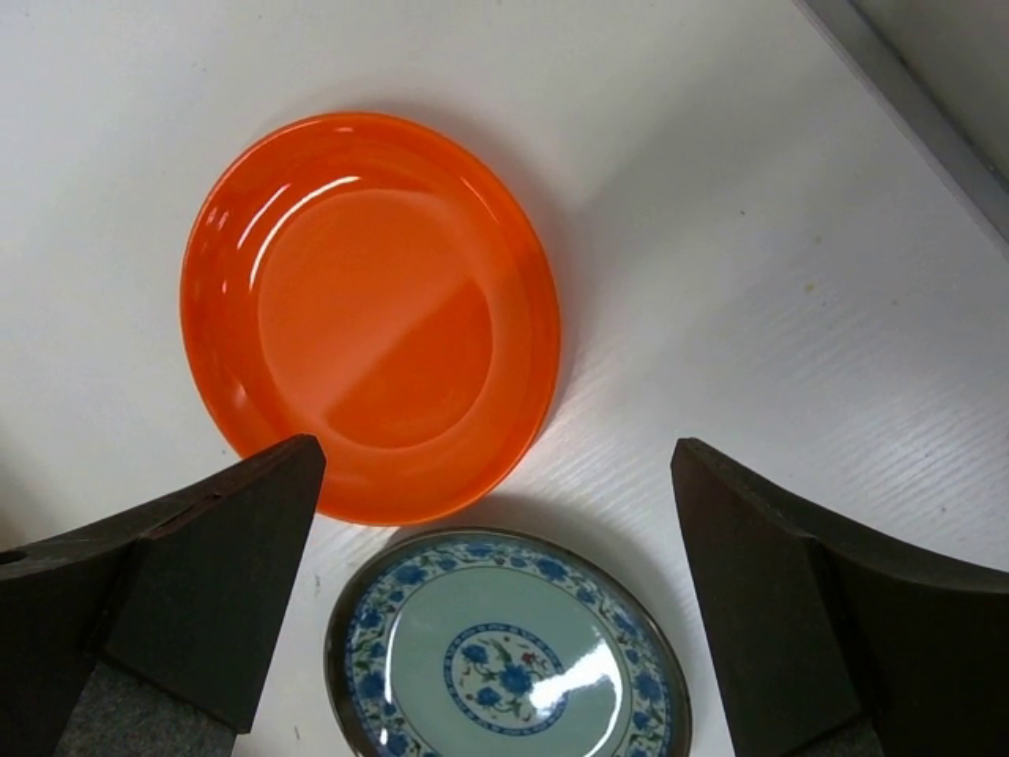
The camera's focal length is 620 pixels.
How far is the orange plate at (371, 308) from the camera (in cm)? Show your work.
Physical size ~ 14.6 cm
Edges: (206, 197), (537, 434)
Size in pixels = sqrt((537 - 206)**2 + (434 - 197)**2) = 407 px
Distance from the camera = focal length * physical size / size in pixels = 620 * 14.6 / 407 = 22.2 cm
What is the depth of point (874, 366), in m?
0.20
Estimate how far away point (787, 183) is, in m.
0.19
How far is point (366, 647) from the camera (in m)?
0.26
